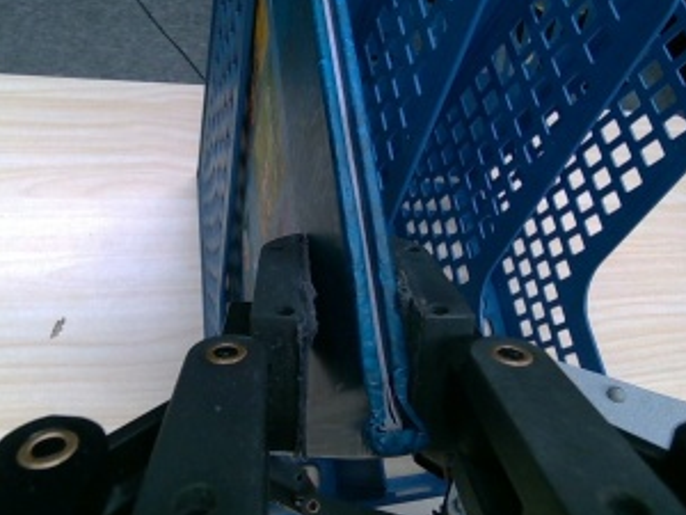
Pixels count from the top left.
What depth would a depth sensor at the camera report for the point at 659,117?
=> ~29.8 cm
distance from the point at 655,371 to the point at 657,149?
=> ~26.3 cm
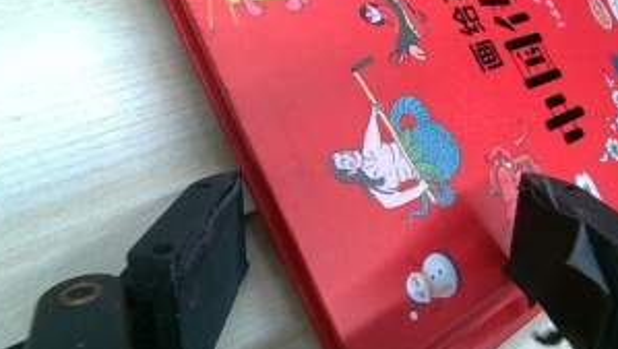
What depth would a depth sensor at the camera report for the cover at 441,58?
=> ~10.5 cm
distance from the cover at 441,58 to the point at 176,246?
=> ~7.5 cm
